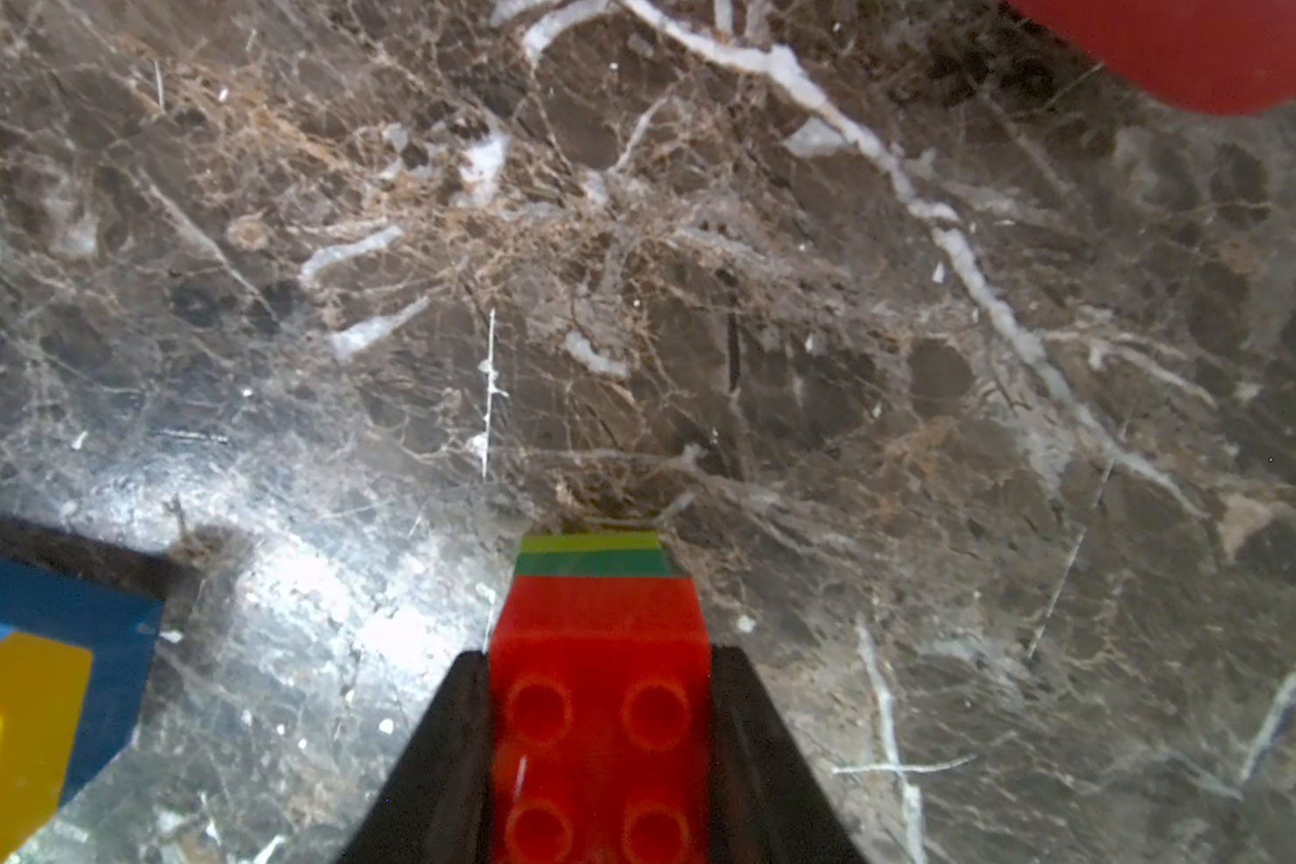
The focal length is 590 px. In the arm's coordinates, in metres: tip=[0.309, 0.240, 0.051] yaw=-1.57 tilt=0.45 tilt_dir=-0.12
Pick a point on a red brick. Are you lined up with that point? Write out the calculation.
Red brick: at (600, 695)
Going straight down, the gripper lands at: (605, 681)
Error right in the image ≈ -0.001 m
Error up in the image ≈ 0.005 m, after correcting for the viewing angle (in raw pixels, the point is below the landing spot)
Image right, in the arm's axes = (cos(yaw), sin(yaw)) = (cos(-1.57), sin(-1.57)) = (0.001, -1.000)
Image up, in the arm's axes = (-sin(yaw), cos(yaw)) = (1.000, 0.001)
Move = error right · image right + error up · image up = -0.001 · (0.001, -1.000) + 0.005 · (1.000, 0.001) = (0.005, 0.001) m
Goal = tip + move = (0.309, 0.240) + (0.005, 0.001) = (0.314, 0.241) m
Distance to move = √(0.005² + 0.001²) = 0.005 m
Lined up (within 0.02 m)? 0.005 < 0.02, so yes
